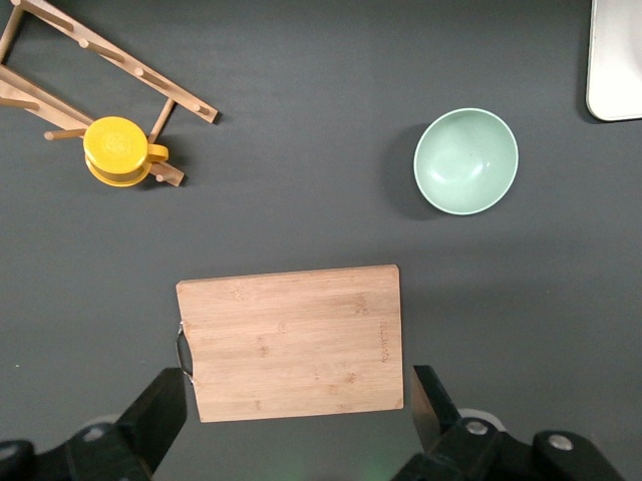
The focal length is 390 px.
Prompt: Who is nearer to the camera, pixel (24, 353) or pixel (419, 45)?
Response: pixel (419, 45)

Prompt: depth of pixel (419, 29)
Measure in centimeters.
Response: 51.3

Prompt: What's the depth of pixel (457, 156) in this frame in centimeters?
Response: 53.7

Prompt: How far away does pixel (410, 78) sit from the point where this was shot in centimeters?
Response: 52.6

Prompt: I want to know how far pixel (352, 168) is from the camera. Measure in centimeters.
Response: 55.2

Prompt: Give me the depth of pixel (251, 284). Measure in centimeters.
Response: 57.4

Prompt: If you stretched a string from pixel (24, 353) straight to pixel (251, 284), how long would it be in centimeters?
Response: 38.7

